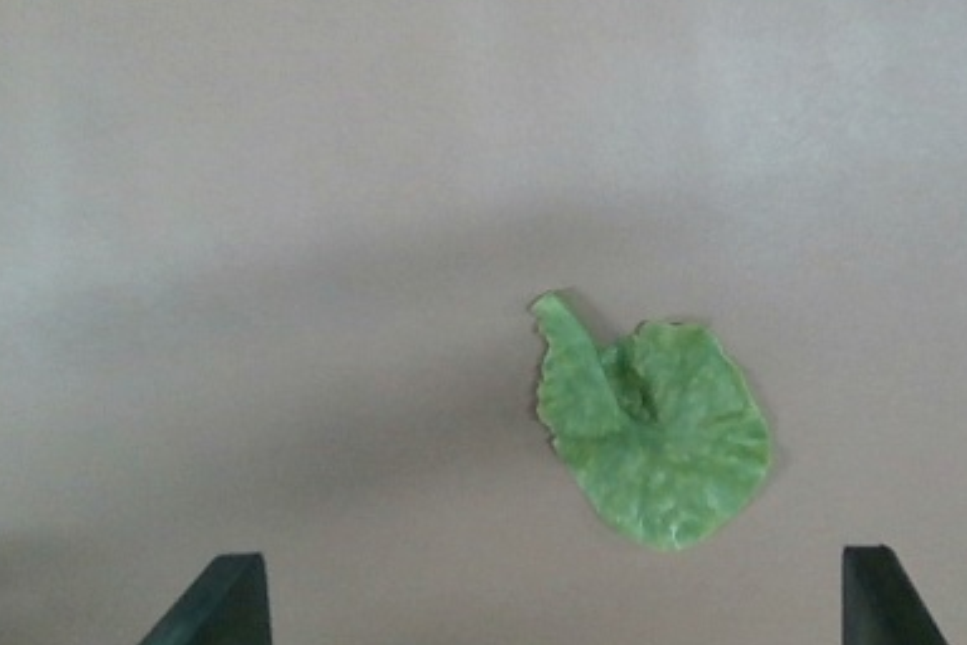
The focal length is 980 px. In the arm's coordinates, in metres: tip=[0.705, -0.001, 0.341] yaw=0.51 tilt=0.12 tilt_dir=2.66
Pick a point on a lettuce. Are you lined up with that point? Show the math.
Lettuce: at (655, 434)
Where the gripper would land: (638, 311)
Error right in the picture ≈ 0.008 m
Error up in the picture ≈ -0.064 m
Picture right, in the arm's axes = (cos(yaw), sin(yaw)) = (cos(0.51), sin(0.51)) = (0.873, 0.488)
Picture up, in the arm's axes = (-sin(yaw), cos(yaw)) = (-0.488, 0.873)
Move = error right × picture right + error up × picture up = 0.008 × (0.873, 0.488) + (-0.064) × (-0.488, 0.873) = (0.038, -0.052) m
Goal = tip + move = (0.705, -0.001) + (0.038, -0.052) = (0.743, -0.053) m
Length of the move = √(0.038² + (-0.052)²) = 0.064 m
Lined up (within 0.02 m)? 0.064 ≥ 0.02, so no
